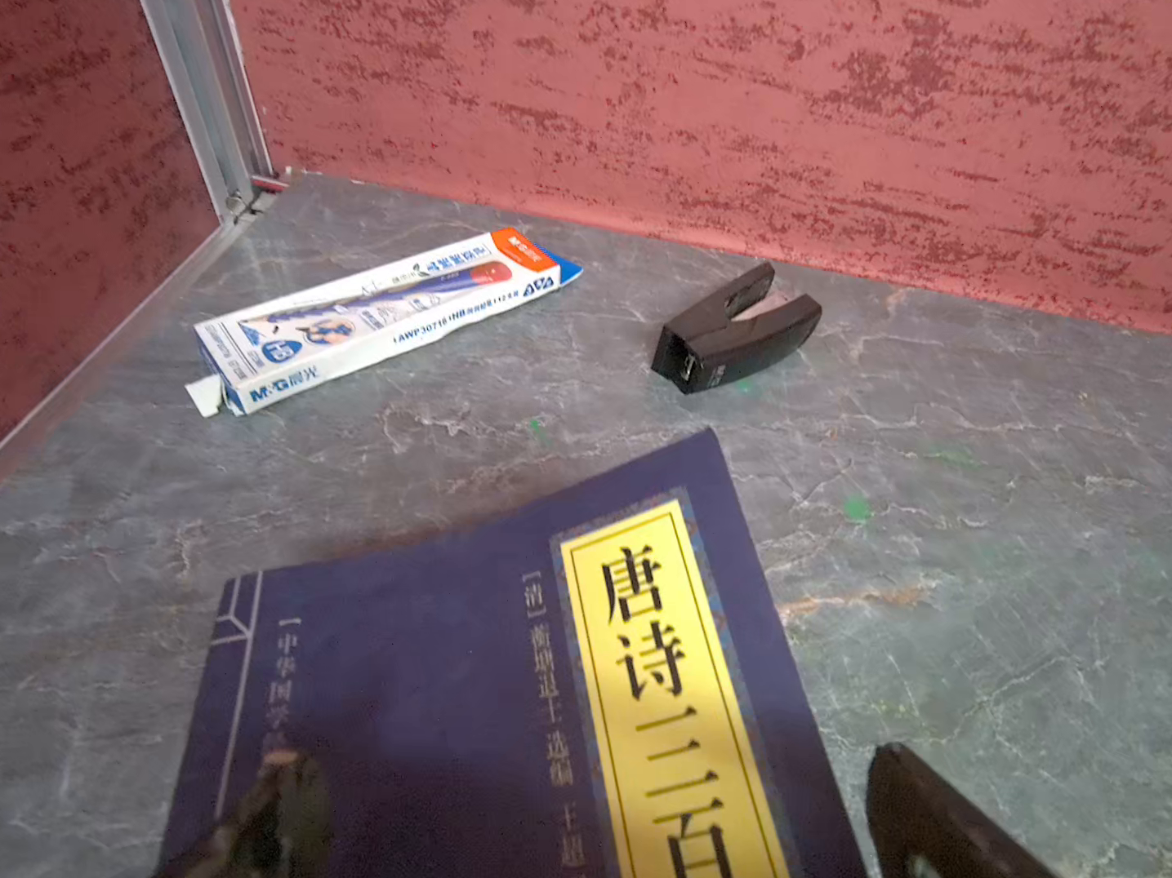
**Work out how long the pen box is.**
0.187 metres

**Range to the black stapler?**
0.291 metres

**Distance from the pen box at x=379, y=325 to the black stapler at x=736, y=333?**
0.182 metres

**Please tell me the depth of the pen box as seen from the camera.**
0.271 metres

